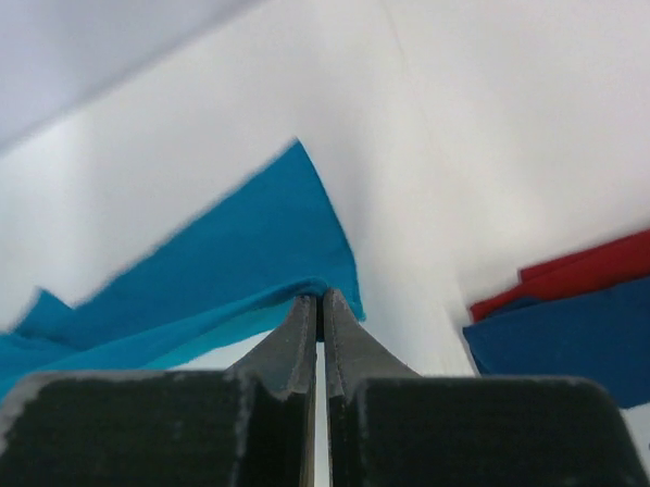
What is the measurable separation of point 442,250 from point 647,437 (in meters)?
0.20

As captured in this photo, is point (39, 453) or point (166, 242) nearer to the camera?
point (39, 453)

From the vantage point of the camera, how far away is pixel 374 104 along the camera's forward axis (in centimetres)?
47.3

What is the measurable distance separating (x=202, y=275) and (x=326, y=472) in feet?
0.81

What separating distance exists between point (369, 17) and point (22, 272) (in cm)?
59.6

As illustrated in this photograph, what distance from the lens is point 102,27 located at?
535 mm

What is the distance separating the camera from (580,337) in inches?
12.00

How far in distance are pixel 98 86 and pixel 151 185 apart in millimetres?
185

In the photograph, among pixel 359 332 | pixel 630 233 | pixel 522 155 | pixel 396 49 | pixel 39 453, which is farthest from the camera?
pixel 396 49

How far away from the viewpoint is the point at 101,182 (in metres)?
0.60

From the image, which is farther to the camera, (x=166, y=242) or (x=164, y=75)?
(x=164, y=75)

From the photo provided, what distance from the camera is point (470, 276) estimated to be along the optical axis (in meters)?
0.39

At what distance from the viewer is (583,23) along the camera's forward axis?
0.41m

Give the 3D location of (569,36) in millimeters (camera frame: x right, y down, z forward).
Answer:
(237, -201, 412)

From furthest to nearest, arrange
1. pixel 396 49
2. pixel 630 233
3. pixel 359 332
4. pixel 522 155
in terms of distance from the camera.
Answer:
pixel 396 49 > pixel 522 155 > pixel 630 233 > pixel 359 332

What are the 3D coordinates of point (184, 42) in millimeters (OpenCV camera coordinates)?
(-193, -276, 588)

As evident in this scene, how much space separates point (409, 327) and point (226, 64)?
0.42 m

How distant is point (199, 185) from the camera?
1.760 ft

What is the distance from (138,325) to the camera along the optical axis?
0.51 m

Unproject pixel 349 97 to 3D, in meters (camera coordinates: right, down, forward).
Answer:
(0.028, -0.166, 0.487)

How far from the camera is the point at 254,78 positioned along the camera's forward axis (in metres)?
0.55

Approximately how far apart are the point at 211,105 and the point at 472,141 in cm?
33.6
